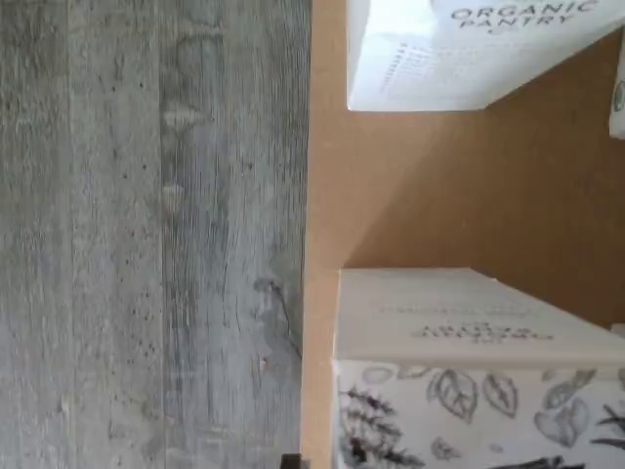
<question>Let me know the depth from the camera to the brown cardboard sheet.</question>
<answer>28.8 centimeters</answer>
